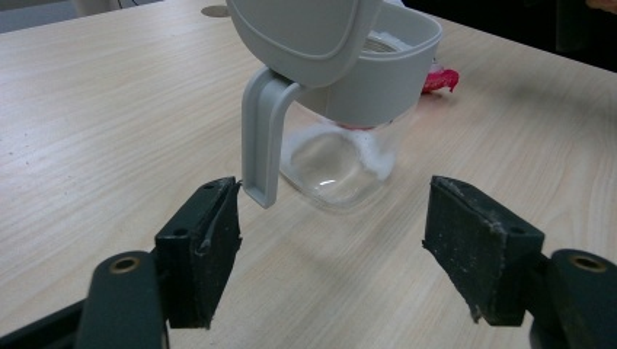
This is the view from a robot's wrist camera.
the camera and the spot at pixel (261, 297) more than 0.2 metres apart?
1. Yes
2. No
2.
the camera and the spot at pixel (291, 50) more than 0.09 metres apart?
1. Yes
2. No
1.
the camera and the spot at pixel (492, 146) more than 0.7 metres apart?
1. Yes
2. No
2.
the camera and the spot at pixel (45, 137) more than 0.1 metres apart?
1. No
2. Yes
2.
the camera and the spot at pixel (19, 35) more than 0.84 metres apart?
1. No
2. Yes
1.
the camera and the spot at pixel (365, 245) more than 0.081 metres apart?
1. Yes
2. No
1.
